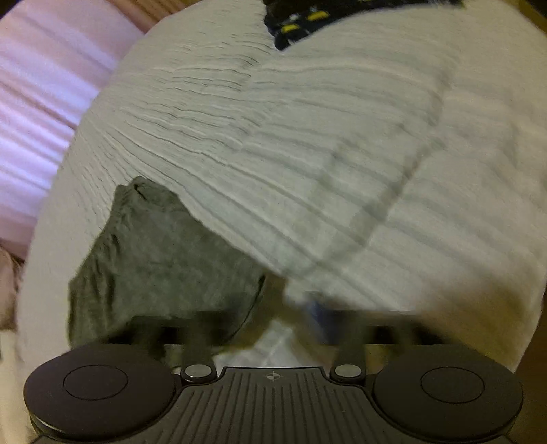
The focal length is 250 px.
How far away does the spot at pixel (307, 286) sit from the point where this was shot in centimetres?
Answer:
17.6 cm.
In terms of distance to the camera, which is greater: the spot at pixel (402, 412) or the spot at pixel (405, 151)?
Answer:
The spot at pixel (405, 151).
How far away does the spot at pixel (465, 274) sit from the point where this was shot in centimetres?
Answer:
12.0 cm.
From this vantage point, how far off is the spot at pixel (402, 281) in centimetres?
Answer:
14.3 cm.
